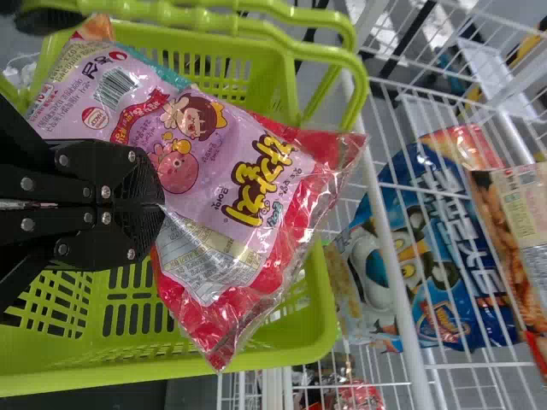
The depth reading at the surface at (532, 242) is twenty-nine centimetres.
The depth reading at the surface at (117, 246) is fourteen centimetres.
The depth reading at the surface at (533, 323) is twenty-nine centimetres.
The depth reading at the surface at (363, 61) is two hundred twenty-five centimetres.
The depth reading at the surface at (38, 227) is ten centimetres.
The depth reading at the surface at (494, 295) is thirty-seven centimetres.
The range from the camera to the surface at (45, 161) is eleven centimetres.
